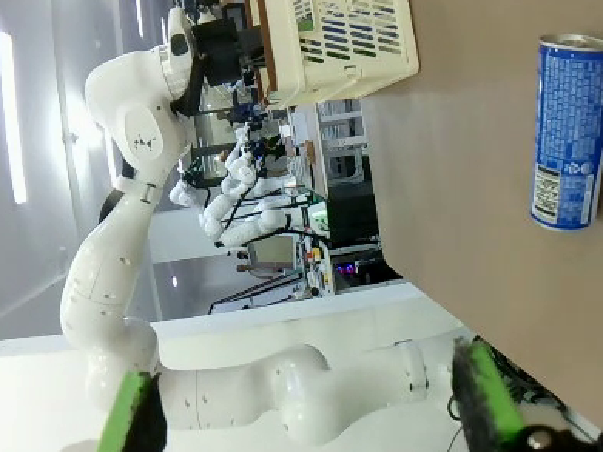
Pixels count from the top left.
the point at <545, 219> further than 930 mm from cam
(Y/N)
N
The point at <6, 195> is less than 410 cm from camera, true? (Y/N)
Y
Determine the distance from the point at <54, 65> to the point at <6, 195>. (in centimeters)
That's roughly 143.2 cm.
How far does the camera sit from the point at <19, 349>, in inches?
Looks like 76.5 in.
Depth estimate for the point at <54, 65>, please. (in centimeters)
383.7 cm from the camera.
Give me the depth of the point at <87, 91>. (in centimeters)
The camera is 73.8 cm from the point at <87, 91>.
